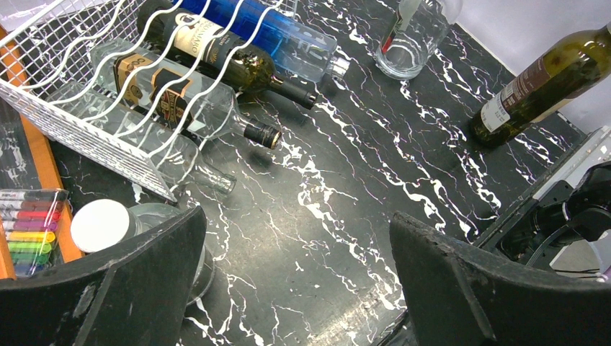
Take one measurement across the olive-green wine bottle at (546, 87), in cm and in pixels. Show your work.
True span ~ 7.3 cm
Endpoints: (531, 64), (559, 107)
Span in the image = sqrt((559 - 531)**2 + (107 - 64)**2) = 51 px
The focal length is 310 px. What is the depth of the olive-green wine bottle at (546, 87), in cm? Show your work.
Distance from the camera = focal length * true span / span in the image = 310 * 7.3 / 51 = 44.4 cm
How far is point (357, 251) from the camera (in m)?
0.441
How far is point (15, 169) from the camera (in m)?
0.410
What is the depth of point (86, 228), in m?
0.183
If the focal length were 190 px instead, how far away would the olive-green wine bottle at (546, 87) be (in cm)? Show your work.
Distance from the camera = focal length * true span / span in the image = 190 * 7.3 / 51 = 27.2 cm
